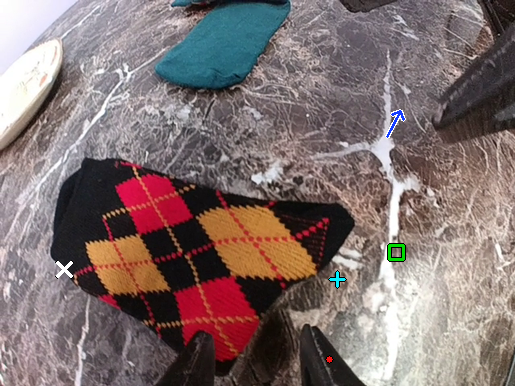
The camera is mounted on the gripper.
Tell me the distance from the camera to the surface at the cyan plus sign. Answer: 12.4 cm
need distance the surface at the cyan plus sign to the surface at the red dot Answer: 6.3 cm
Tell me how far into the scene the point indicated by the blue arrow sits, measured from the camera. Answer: 15.7 cm
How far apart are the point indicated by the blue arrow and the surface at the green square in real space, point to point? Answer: 9.3 cm
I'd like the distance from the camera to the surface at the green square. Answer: 12.4 cm
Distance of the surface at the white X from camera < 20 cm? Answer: yes
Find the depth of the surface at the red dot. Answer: 6.5 cm
